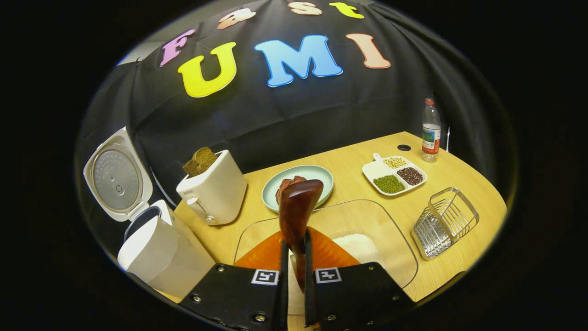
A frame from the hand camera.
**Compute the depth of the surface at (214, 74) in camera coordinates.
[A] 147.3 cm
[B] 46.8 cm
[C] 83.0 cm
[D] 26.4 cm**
B

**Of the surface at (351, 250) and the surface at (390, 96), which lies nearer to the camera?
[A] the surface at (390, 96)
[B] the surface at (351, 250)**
B

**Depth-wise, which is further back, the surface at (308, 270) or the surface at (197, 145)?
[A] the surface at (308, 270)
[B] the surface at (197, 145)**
B

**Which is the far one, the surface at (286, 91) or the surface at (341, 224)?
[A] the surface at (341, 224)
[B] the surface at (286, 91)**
B

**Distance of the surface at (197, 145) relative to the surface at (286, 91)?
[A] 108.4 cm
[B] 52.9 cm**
B

